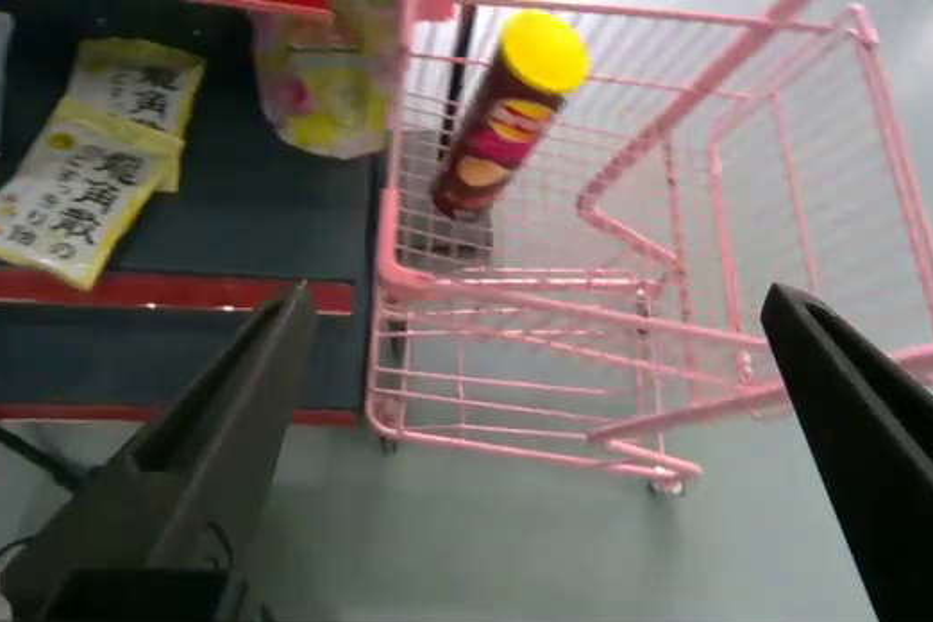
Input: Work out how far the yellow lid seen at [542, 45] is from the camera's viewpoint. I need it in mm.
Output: From the viewpoint of this photo, the yellow lid seen at [542, 45] is 415 millimeters away.
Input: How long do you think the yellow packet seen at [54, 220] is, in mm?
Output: Measured end to end, the yellow packet seen at [54, 220] is approximately 178 millimeters.
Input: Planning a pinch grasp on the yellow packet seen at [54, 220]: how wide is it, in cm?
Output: The yellow packet seen at [54, 220] has a width of 12.3 centimeters.
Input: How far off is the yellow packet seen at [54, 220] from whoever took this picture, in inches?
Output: The depth of the yellow packet seen at [54, 220] is 22.6 inches.
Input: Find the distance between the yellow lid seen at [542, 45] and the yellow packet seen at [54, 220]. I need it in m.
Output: In the real scene, the yellow lid seen at [542, 45] and the yellow packet seen at [54, 220] are separated by 0.496 meters, point to point.
